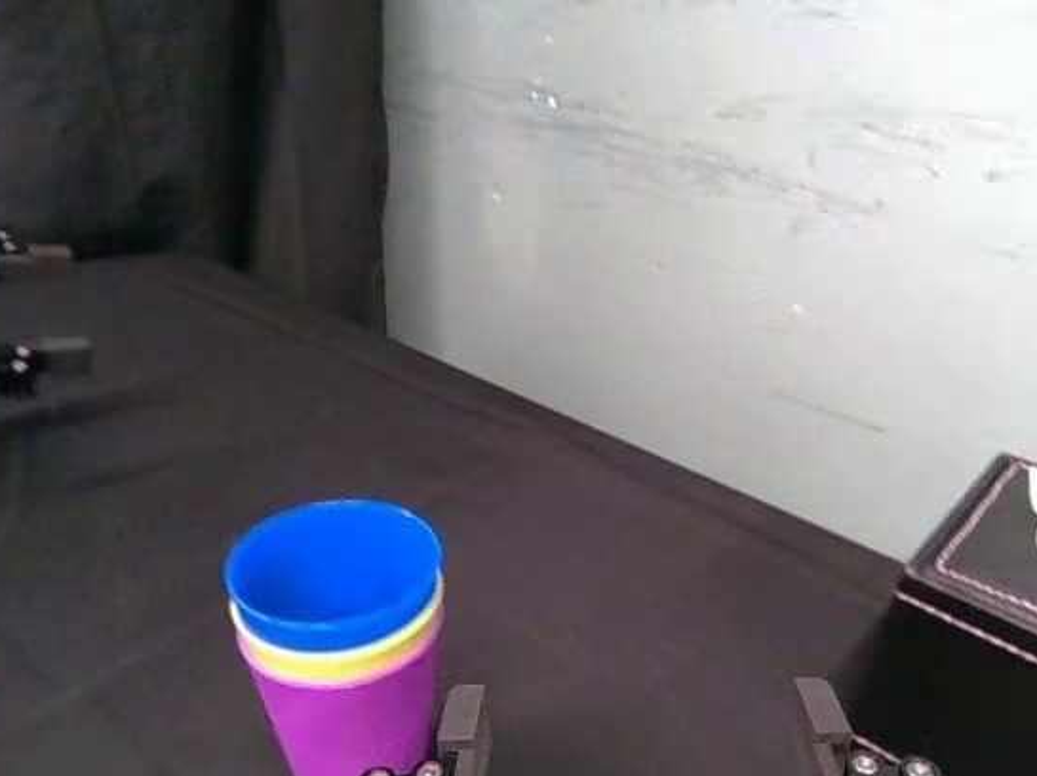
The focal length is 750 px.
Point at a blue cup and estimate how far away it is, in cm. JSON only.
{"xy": [328, 575], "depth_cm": 25.8}
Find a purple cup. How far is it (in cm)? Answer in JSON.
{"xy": [341, 731], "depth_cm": 22.6}
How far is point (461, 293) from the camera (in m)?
0.975
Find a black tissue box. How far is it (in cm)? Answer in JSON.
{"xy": [1017, 670], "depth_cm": 24.6}
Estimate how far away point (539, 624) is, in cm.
36.1
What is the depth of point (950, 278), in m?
0.589
